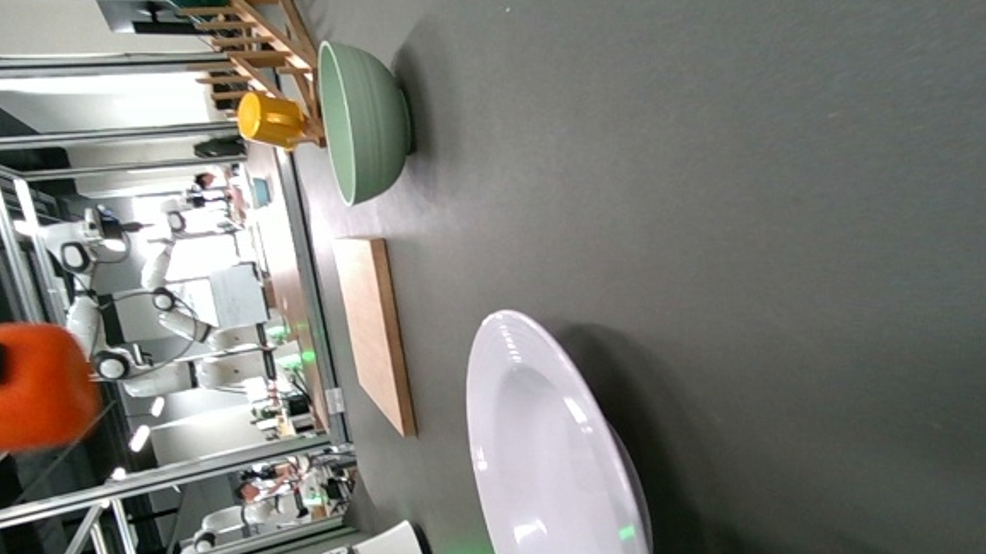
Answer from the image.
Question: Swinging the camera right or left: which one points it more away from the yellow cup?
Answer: right

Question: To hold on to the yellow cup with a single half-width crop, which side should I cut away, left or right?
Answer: right

